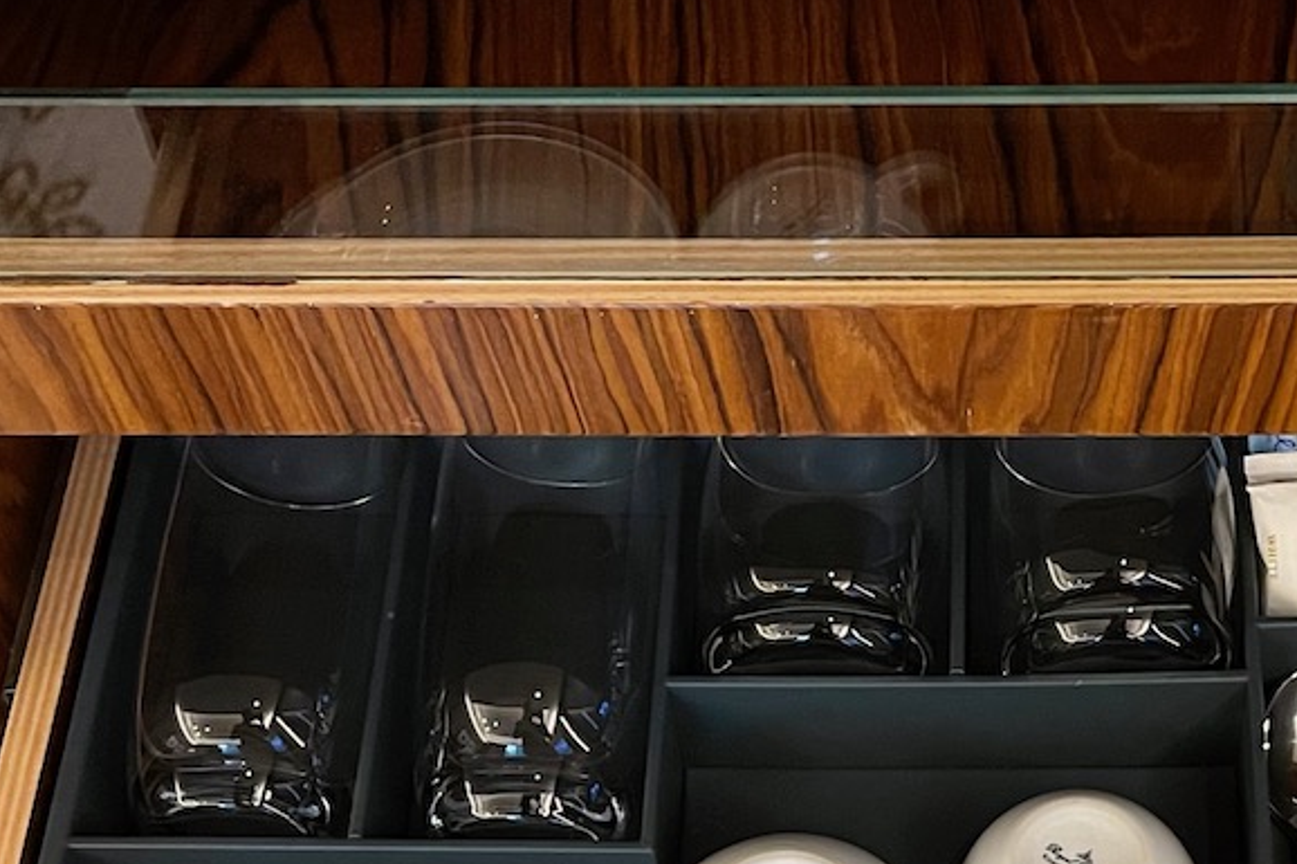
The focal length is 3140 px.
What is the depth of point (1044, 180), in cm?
65.5
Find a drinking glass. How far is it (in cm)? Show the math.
Position in the image: (261, 633)
Opposite edges: (225, 829), (301, 440)
Span in pixels = sqrt((301 - 225)^2 + (829 - 440)^2) = 396 px
True span ≈ 10.5 cm
Distance = focal length * true span / span in pixels = 3140 * 10.5 / 396 = 83.3 cm
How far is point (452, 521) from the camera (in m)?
0.863
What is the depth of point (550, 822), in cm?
81.9
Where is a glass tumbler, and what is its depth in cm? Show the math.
Position in the image: (541, 640)
Opposite edges: (528, 838), (555, 438)
Span in pixels = sqrt((555 - 528)^2 + (838 - 438)^2) = 401 px
True span ≈ 10.7 cm
Distance = focal length * true span / span in pixels = 3140 * 10.7 / 401 = 83.8 cm
